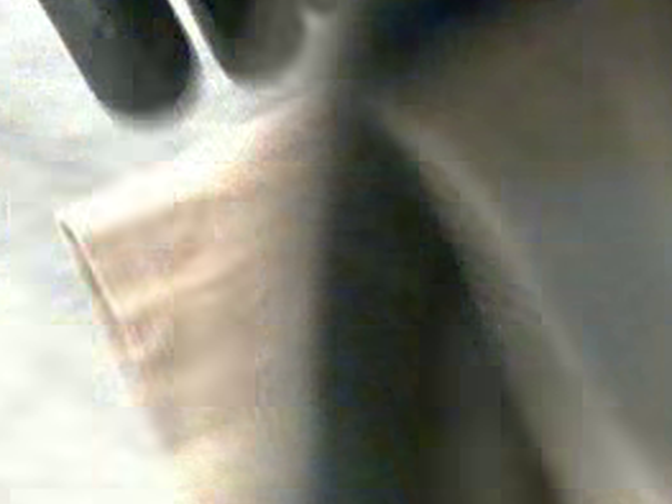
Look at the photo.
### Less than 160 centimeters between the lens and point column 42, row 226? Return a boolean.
true

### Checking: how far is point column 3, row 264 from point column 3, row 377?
Best guess: 6.8 centimeters.

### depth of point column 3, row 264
64.3 centimeters, roughly.

